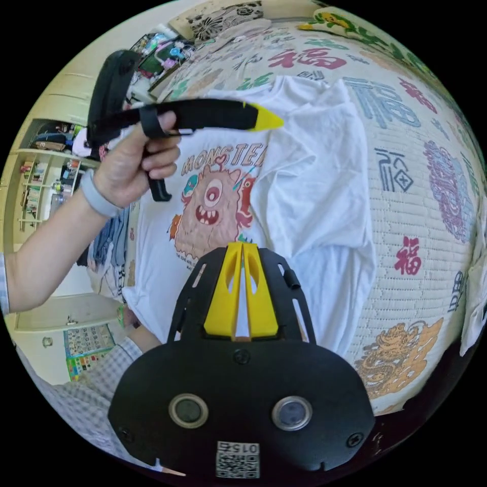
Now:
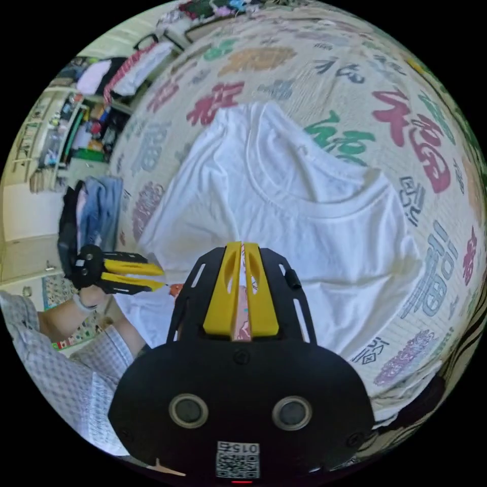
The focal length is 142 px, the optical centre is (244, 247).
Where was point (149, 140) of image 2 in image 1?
hidden
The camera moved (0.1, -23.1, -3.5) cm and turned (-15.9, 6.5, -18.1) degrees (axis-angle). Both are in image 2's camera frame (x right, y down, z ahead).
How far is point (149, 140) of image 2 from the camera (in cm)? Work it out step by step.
Match in image 1: hidden, so can't triangulate
Depth ≈ 25.4 cm
